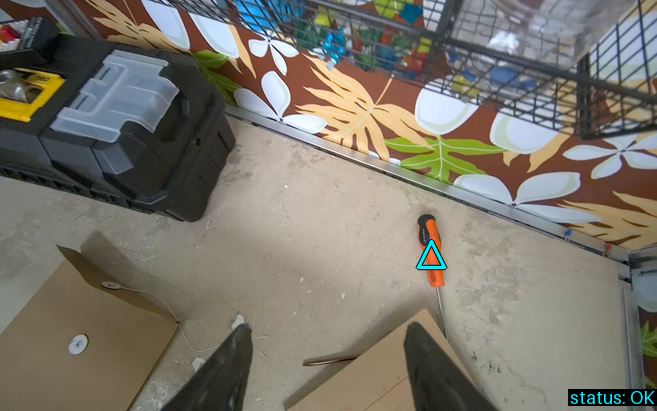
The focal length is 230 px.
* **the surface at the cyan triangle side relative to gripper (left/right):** right
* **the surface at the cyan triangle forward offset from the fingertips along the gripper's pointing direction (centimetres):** 24
